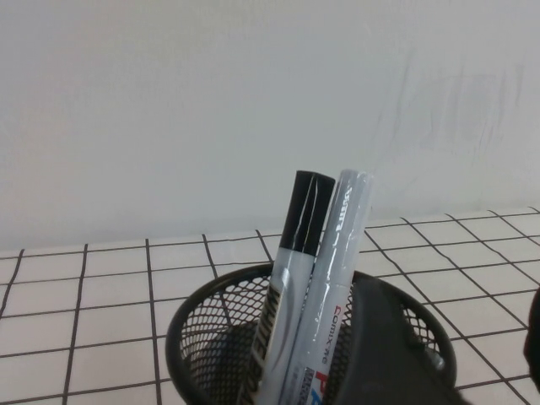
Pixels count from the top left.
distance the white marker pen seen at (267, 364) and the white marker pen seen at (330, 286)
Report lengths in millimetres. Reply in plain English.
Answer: I get 35 millimetres.
